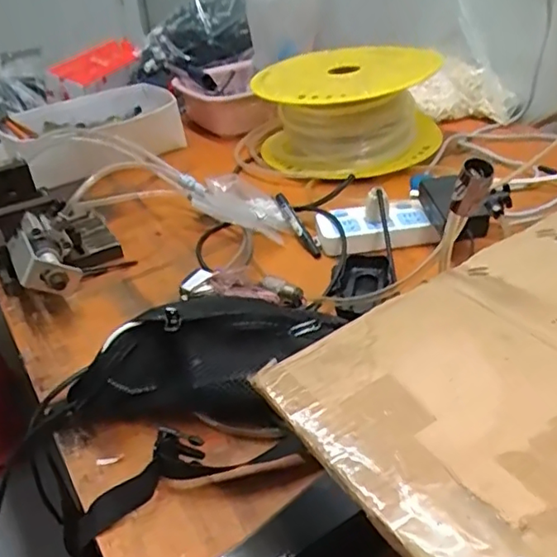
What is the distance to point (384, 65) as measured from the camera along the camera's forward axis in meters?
0.897

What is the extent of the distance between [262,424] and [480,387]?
8.36 inches

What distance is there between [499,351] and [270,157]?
756mm

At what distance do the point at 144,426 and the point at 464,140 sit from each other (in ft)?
2.465

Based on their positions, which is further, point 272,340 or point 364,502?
point 272,340

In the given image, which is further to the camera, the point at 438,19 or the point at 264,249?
the point at 438,19

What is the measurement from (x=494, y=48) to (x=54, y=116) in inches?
34.07

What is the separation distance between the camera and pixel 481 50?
106.8 centimetres

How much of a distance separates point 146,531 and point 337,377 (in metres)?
0.200

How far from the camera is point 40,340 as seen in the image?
0.647 m

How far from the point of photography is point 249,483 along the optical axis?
468 mm

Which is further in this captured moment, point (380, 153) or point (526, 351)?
point (380, 153)

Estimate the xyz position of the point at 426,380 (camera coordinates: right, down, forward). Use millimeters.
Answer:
(85, 59, 338)

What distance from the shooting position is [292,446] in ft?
1.552

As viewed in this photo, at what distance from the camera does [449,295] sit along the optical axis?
404mm

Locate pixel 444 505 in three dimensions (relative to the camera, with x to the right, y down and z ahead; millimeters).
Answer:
(77, 106, 273)

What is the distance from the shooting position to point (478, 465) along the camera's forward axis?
0.949ft

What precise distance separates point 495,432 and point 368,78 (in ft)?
2.330

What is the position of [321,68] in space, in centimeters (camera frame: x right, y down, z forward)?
(6.9, -34.2, 95.3)

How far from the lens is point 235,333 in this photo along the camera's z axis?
19.75 inches

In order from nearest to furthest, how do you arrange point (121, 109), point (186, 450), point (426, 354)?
point (426, 354)
point (186, 450)
point (121, 109)

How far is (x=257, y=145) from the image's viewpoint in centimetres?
105.7

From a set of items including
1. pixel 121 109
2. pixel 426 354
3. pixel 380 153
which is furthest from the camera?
pixel 121 109
